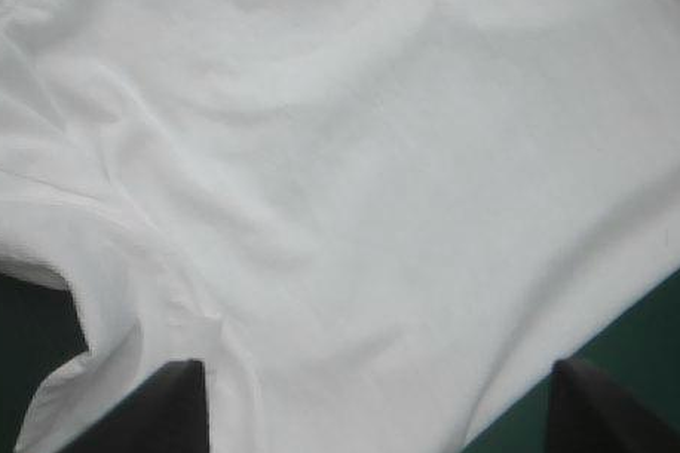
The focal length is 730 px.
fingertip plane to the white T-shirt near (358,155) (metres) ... 0.24
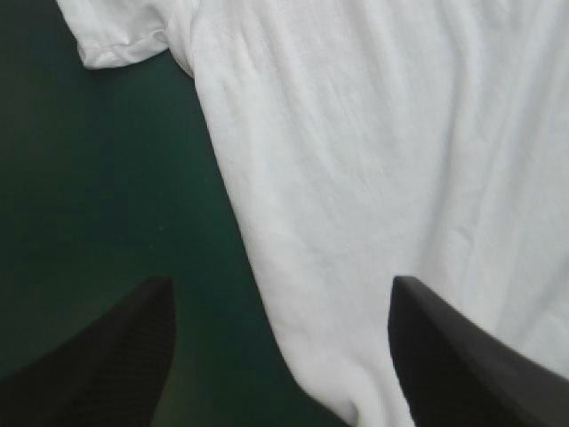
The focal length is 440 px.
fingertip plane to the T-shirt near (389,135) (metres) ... 0.17
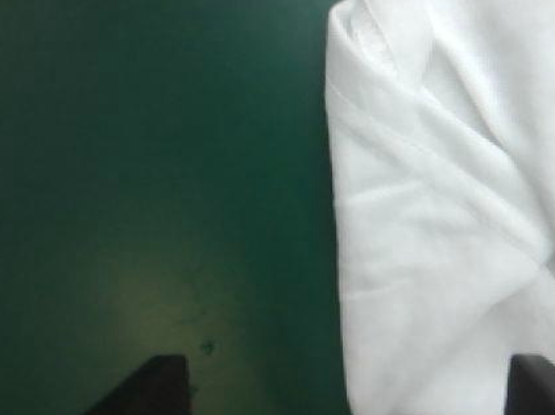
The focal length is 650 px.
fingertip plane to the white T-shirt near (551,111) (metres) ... 0.06
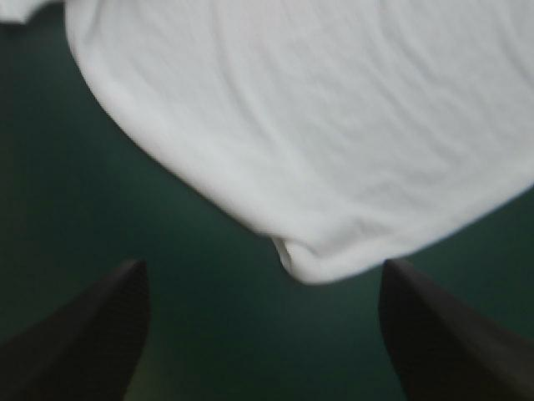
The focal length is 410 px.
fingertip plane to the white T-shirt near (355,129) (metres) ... 0.22
